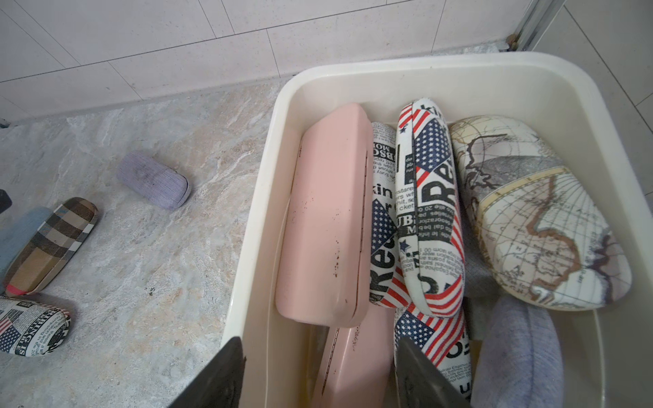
Relative to the camera, the surface at <262, 111> sits at a depth of 45.3 cm.
Relative to the camera, the surface at <127, 172> sits at a depth of 40.0 cm.
The distance between the lens and the surface at <525, 181> is 15.2 cm.
The scene depth at the surface at <216, 234> is 36.8 cm.
The surface at <127, 172> and the surface at <525, 181> sit about 53.4 cm from each other.
In this image, the depth of the surface at <162, 82> is roughly 48.3 cm.
